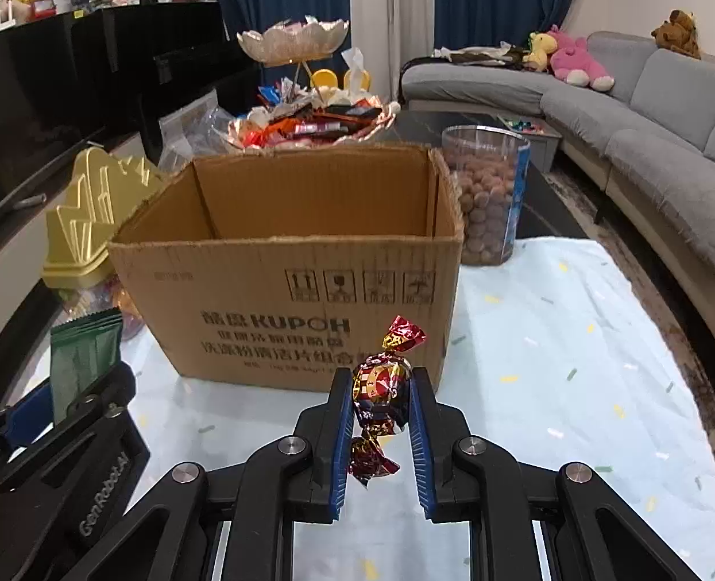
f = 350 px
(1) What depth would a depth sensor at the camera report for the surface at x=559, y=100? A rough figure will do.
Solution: 129 centimetres
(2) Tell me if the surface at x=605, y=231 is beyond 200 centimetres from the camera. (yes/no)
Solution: no
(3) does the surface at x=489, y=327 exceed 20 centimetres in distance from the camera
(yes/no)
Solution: yes
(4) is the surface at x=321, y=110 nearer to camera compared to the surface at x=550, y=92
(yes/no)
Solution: yes
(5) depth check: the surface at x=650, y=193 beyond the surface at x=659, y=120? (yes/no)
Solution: no
